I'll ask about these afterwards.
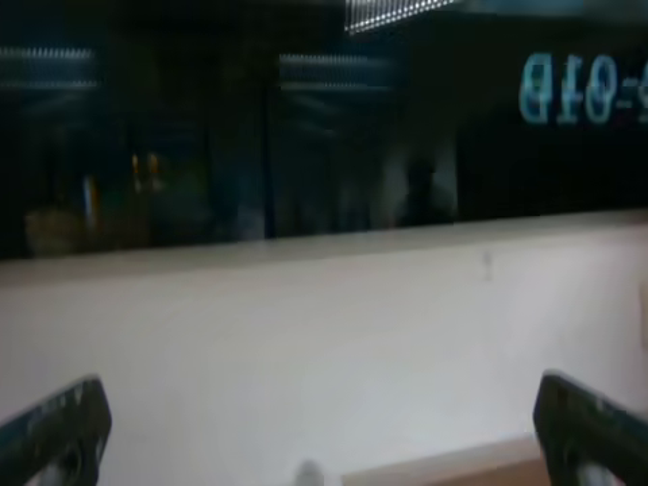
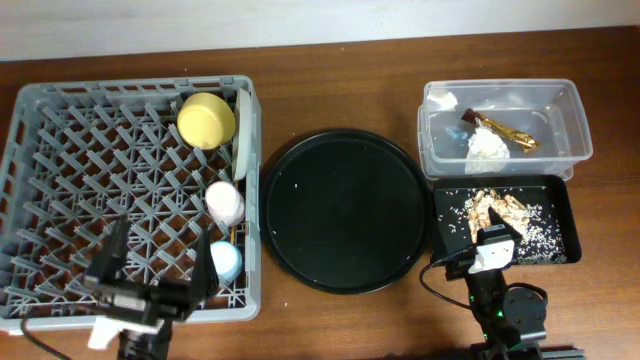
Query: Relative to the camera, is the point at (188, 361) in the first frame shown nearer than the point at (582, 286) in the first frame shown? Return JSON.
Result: {"result": true}
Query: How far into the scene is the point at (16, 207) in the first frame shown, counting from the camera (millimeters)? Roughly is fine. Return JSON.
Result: {"result_mm": 581}
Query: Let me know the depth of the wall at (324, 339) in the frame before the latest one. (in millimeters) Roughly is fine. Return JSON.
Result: {"result_mm": 680}
